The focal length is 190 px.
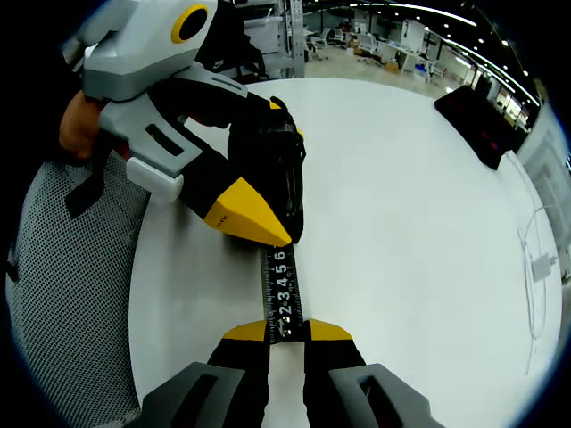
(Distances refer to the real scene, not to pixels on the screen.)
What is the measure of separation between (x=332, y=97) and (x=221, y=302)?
0.353 m

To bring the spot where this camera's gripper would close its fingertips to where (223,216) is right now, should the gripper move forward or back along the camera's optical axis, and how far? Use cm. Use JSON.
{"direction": "back", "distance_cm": 2.7}

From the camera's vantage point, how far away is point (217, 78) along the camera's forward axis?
0.386 feet

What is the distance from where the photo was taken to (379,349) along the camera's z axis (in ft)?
0.374

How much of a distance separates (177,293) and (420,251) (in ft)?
0.753

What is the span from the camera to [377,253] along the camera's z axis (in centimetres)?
15.0

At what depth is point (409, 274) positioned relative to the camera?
0.458 ft

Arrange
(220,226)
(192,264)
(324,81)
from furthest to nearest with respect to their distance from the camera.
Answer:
(324,81), (192,264), (220,226)

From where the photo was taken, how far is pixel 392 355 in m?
0.110

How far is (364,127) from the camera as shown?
0.758ft

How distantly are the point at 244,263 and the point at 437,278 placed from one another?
0.181 m

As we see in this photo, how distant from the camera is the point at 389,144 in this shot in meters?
0.215

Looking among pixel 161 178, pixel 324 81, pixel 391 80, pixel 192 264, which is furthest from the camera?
pixel 391 80

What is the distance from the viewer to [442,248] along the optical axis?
147 millimetres

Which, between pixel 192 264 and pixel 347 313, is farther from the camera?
pixel 192 264

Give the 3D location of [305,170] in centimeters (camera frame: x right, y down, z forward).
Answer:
(1.9, -5.9, 19.4)

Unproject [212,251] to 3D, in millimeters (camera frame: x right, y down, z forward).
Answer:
(-67, 23, 159)

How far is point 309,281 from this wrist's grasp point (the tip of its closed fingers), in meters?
0.029

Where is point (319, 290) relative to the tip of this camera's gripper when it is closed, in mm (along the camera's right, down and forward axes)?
(21, -12, 14)

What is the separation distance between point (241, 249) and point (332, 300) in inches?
3.42

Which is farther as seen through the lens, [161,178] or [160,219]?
[160,219]

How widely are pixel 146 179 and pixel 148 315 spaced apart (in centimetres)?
13.6

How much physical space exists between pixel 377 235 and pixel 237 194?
0.415 feet

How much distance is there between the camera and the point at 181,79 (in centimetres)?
8.9

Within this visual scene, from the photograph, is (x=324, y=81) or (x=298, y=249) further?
(x=324, y=81)

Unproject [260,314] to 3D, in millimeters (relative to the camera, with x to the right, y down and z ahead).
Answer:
(-21, 68, 133)

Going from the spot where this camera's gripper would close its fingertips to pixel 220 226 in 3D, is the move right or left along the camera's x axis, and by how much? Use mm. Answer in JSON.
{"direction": "left", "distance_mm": 42}
